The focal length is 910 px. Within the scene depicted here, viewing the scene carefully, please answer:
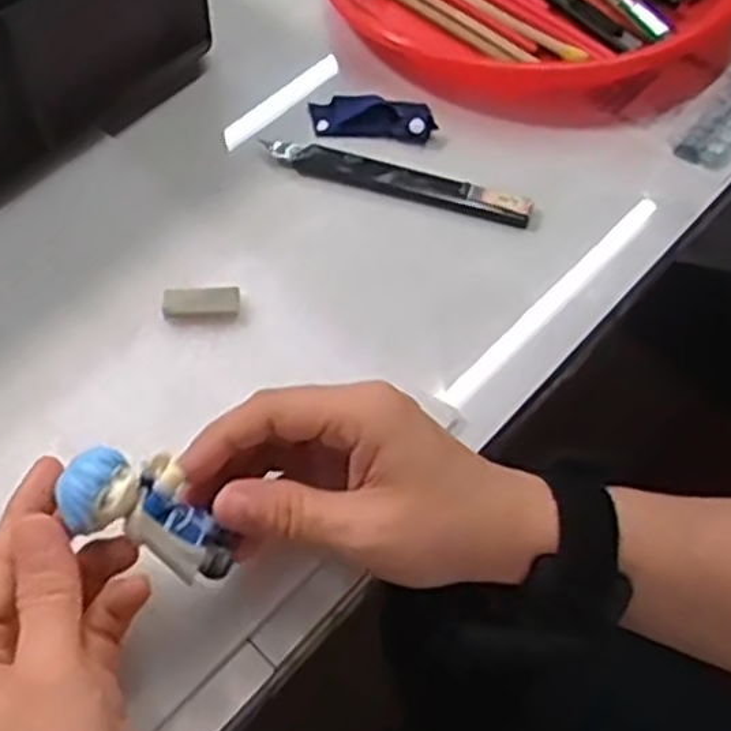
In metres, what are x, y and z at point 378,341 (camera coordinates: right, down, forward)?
(0.005, -0.012, 0.416)

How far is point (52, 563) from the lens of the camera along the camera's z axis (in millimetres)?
282

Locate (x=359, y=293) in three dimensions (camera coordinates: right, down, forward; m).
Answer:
(-0.004, -0.035, 0.426)

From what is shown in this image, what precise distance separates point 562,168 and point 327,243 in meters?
0.129

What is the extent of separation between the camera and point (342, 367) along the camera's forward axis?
1.339ft

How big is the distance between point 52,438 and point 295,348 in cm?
11.1

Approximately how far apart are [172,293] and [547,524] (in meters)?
0.190

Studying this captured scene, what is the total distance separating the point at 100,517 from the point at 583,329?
230 millimetres

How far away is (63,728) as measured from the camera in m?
0.253

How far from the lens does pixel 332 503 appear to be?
1.048 ft

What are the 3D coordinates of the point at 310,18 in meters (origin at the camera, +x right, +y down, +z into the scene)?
(-0.035, -0.214, 0.537)

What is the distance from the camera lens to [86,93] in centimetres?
45.1

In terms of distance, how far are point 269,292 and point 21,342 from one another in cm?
11.5

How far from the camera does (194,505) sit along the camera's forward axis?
12.88 inches

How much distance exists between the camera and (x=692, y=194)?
1.513ft

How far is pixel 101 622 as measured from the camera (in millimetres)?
315

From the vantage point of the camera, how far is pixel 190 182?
0.458 meters

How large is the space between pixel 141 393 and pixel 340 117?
0.189 meters
